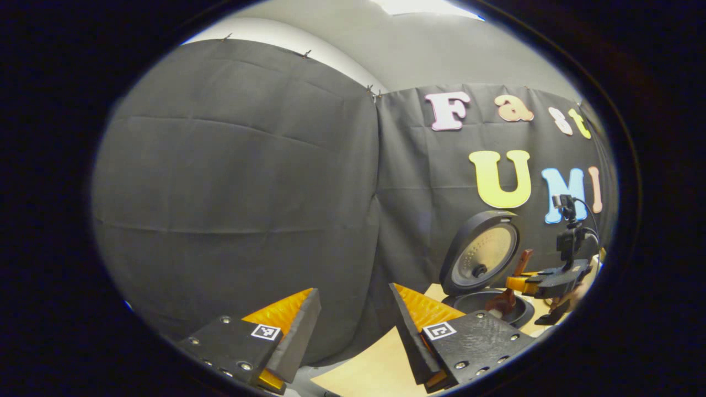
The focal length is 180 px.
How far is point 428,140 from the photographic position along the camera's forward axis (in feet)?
2.977

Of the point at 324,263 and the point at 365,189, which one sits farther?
the point at 365,189

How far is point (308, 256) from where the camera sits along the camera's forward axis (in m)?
0.671

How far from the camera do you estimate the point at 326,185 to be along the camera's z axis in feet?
2.550

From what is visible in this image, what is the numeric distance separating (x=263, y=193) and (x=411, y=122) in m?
0.965

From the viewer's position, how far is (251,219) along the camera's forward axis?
516mm

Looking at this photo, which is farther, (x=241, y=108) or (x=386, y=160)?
(x=386, y=160)

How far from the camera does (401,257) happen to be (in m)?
0.914

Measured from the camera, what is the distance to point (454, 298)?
36.5 cm

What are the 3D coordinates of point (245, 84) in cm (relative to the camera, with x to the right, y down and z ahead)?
(-43.8, -53.0, 45.8)

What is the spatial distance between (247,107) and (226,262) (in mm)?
632

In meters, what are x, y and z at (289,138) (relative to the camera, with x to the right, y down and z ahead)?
(-0.262, -0.283, 0.643)

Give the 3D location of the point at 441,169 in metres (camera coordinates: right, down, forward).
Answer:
(0.468, -0.185, 0.849)

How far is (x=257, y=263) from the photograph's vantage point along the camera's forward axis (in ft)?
1.673

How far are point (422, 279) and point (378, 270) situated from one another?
0.271 m

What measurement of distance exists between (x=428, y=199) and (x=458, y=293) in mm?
601

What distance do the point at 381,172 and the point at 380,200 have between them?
0.198 m

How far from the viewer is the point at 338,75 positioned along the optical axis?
898 mm

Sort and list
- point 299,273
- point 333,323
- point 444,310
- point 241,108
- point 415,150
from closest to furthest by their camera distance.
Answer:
point 444,310, point 241,108, point 299,273, point 333,323, point 415,150

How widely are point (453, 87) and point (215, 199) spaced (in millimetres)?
1476

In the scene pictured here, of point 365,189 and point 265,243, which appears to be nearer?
point 265,243

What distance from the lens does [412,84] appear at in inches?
92.03

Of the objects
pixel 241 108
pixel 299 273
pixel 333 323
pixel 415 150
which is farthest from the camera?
pixel 415 150
